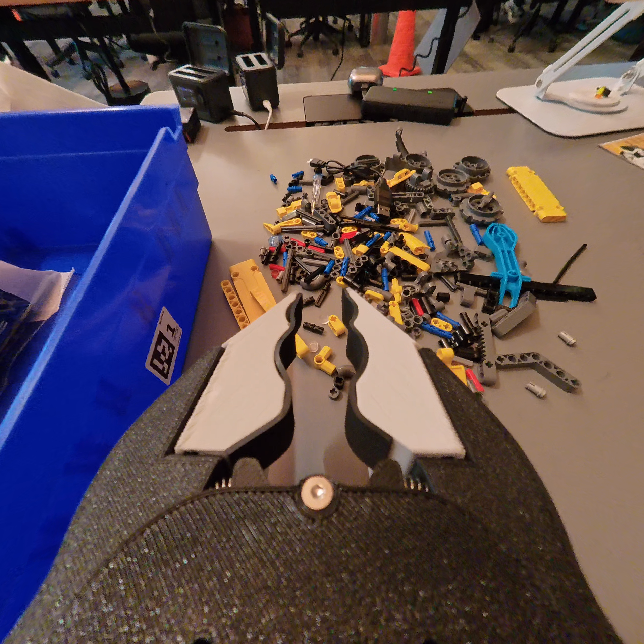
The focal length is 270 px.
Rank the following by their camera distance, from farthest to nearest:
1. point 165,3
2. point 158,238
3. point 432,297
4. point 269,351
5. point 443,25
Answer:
point 443,25
point 165,3
point 432,297
point 158,238
point 269,351

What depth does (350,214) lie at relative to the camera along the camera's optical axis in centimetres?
27.9

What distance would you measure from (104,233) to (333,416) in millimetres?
264

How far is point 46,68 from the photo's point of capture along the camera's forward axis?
278.9 centimetres

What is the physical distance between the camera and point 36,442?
0.079m

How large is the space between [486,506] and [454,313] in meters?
0.176

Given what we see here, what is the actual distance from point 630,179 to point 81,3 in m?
1.992

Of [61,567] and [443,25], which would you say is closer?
[61,567]

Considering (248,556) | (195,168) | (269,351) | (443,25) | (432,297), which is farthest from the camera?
(443,25)

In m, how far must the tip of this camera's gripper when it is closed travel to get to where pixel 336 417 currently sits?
0.077

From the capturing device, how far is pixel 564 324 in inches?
7.94

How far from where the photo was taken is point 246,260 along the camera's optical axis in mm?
246

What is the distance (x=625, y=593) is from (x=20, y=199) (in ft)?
1.500

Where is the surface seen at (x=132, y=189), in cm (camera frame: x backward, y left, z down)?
(-12.9, 9.0, -6.3)

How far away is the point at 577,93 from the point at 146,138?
57.8 centimetres

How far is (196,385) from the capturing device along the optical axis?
0.080 meters

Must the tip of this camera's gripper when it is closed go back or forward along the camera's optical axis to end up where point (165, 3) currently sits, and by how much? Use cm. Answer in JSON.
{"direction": "forward", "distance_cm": 95.3}

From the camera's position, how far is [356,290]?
0.215 meters

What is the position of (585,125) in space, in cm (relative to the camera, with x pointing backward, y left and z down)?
(-36.4, -35.5, -26.5)

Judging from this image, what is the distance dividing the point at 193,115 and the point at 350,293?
40.6 centimetres

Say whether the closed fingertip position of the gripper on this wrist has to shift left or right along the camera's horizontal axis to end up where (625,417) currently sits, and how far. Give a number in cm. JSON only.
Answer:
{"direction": "right", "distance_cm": 18.5}

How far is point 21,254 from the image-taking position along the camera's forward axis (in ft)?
0.833

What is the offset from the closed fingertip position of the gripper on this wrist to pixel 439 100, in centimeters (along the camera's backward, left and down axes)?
(-22.4, -16.4, -29.5)

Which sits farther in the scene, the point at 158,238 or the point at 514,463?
the point at 158,238

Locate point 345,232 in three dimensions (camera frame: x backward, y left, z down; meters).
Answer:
(-0.259, -0.022, -0.085)

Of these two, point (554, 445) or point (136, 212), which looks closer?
point (136, 212)

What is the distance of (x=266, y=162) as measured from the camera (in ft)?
1.111
